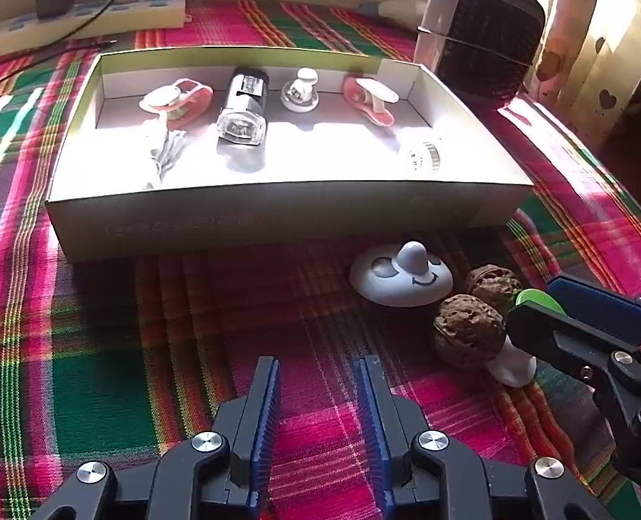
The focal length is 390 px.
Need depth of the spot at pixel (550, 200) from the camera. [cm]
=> Roughly 26 centimetres from the viewpoint.
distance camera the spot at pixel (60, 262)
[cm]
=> 14 centimetres or so.
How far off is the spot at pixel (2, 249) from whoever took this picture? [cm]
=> I'd say 13 centimetres.
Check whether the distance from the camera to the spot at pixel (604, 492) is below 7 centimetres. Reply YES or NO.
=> NO.
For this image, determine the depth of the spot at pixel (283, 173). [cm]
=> I'd estimate 20 centimetres.
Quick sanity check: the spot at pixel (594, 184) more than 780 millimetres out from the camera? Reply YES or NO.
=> NO.
